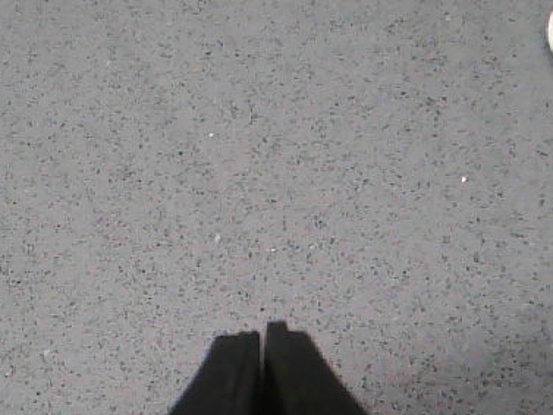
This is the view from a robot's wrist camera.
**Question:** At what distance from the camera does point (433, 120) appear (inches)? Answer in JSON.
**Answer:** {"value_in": 16.6}

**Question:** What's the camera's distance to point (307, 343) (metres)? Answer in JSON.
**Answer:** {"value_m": 0.116}

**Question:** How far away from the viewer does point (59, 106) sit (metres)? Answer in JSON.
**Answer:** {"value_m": 0.510}

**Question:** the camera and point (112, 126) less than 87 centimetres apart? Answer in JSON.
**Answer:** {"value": true}

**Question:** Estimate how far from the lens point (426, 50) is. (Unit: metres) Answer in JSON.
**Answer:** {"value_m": 0.445}

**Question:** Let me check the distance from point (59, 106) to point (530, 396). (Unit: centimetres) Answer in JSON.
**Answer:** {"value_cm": 35.9}

